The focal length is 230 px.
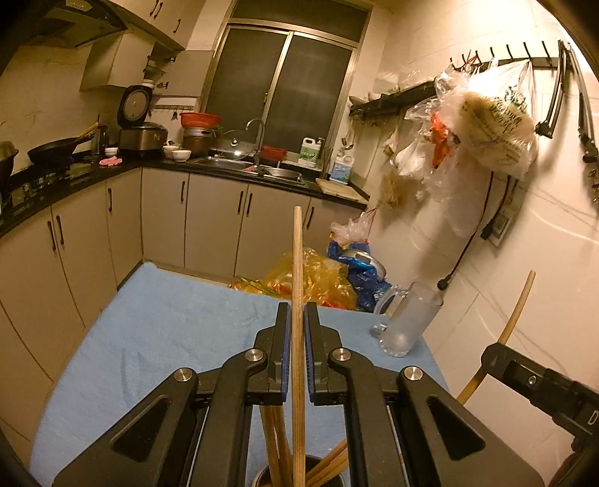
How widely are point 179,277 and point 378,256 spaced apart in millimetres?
904

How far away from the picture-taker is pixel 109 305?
0.319m

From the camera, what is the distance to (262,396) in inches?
2.48

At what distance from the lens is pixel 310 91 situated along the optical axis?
1.524 meters

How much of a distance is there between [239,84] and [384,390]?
200.2 cm

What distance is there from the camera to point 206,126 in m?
1.347

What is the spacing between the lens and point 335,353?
2.95 inches

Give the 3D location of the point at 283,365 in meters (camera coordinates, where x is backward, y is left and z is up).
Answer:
(-0.074, 0.005, -0.041)

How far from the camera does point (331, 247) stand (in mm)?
1036

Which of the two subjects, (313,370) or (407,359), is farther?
(407,359)

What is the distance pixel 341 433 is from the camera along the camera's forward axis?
25.4 centimetres

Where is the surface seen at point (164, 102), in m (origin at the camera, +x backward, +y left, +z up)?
(-1.346, 1.088, 1.196)

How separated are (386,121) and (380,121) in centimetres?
8.7

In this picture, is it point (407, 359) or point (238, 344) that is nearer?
point (238, 344)

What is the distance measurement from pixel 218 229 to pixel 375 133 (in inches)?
46.12

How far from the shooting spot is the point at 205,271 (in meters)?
1.503

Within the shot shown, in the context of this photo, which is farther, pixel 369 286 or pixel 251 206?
pixel 251 206
